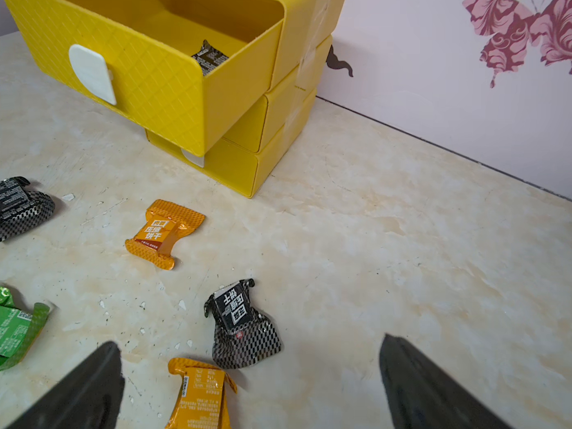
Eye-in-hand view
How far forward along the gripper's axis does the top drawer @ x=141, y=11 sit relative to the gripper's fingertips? 30.0cm
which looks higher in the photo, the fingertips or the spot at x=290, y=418 The fingertips
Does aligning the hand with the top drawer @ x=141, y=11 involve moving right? No
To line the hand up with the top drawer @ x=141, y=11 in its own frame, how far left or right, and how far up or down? Left: 12.9cm / up: 12.4cm
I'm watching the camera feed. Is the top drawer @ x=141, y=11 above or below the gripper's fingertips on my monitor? Above
